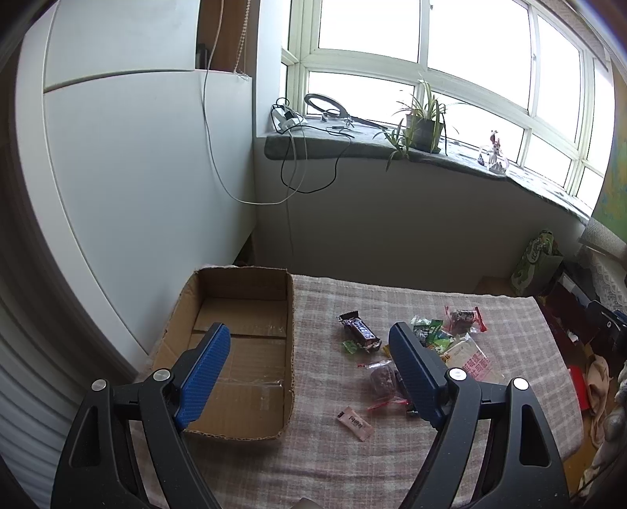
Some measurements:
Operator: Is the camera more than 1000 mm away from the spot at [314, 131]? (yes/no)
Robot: No
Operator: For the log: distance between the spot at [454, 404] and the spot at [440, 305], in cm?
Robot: 42.0 cm
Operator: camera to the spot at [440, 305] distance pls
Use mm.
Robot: 420 mm
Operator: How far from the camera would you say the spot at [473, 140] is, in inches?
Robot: 46.9 in
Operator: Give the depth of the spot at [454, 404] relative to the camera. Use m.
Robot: 0.057 m
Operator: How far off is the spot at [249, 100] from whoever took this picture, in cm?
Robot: 59.0 cm
